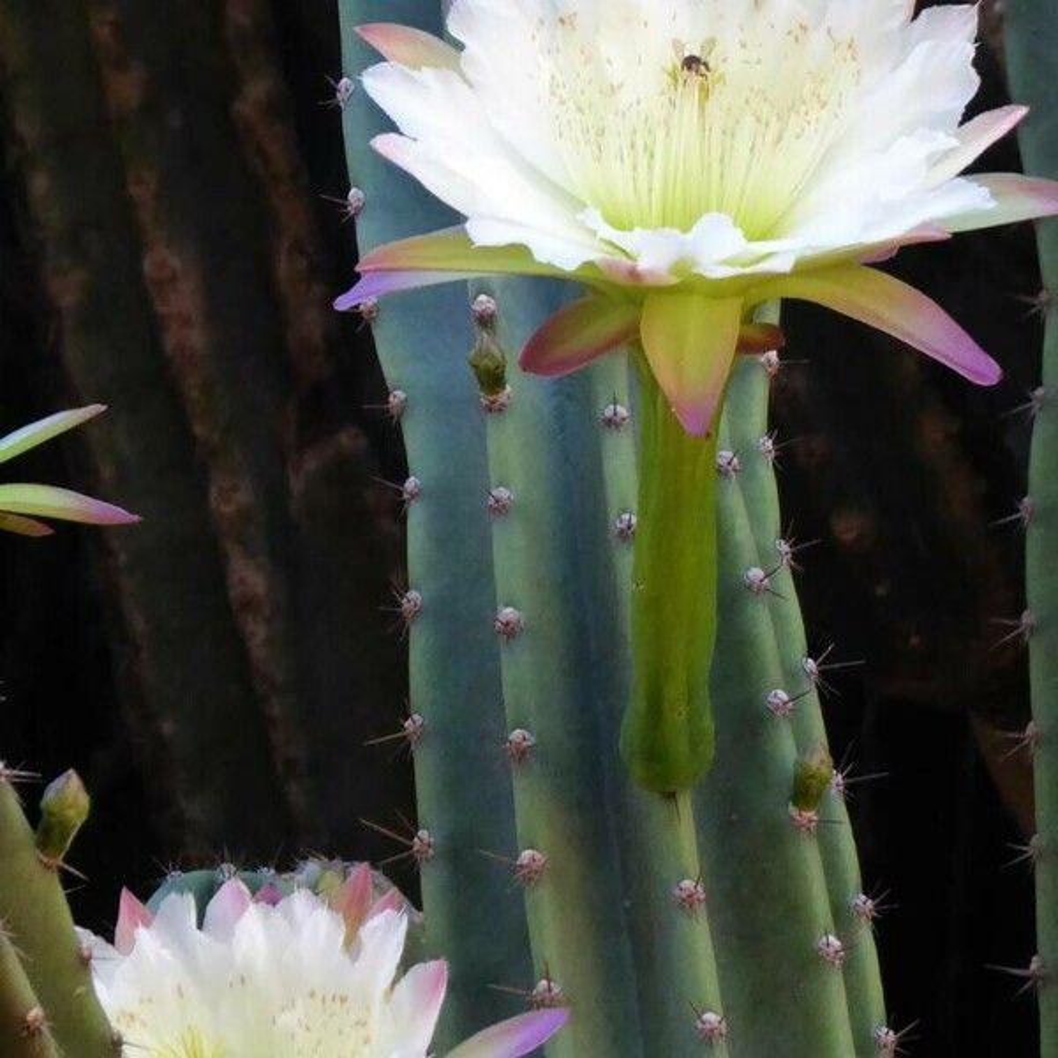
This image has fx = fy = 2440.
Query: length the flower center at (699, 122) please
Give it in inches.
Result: 2.5 inches
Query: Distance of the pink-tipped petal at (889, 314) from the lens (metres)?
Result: 0.488 metres
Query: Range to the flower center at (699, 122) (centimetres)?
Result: 52.4 centimetres
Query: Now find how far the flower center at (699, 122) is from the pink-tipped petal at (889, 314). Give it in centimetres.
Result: 6.8 centimetres
